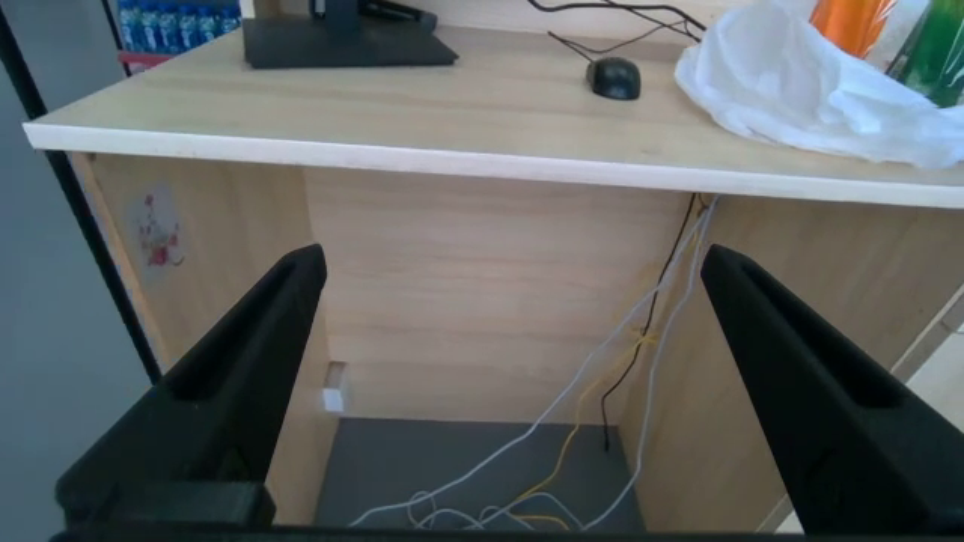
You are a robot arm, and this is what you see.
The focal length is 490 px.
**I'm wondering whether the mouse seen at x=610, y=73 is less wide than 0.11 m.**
yes

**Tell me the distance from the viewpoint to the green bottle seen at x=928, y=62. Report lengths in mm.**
It's 470 mm away.

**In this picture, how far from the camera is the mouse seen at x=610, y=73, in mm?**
The mouse seen at x=610, y=73 sits about 506 mm away.

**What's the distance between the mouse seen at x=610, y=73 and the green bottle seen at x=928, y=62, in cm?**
My estimate is 30.1 cm.

